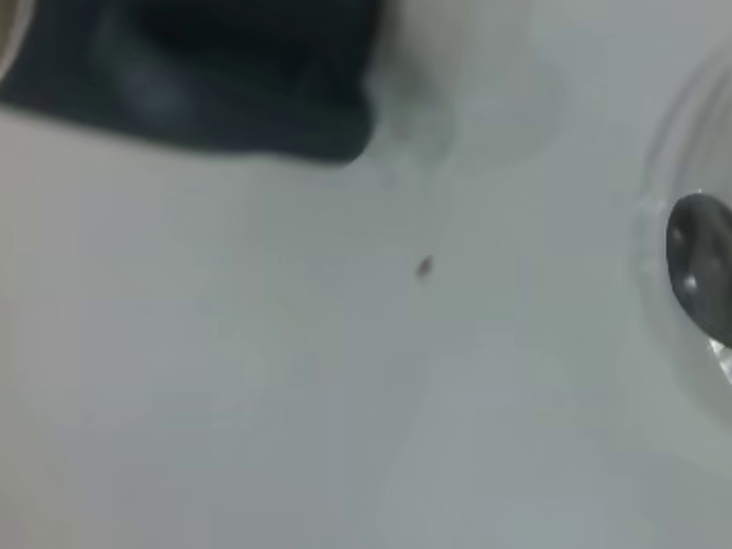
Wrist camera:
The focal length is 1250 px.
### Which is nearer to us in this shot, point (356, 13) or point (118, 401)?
Point (356, 13).

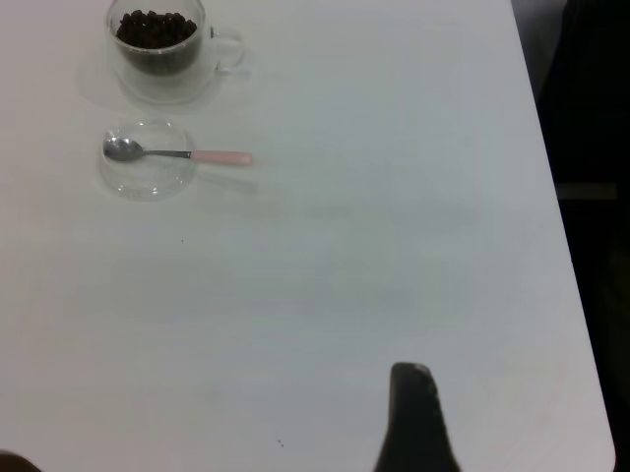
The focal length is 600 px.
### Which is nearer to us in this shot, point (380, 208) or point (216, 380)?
Point (216, 380).

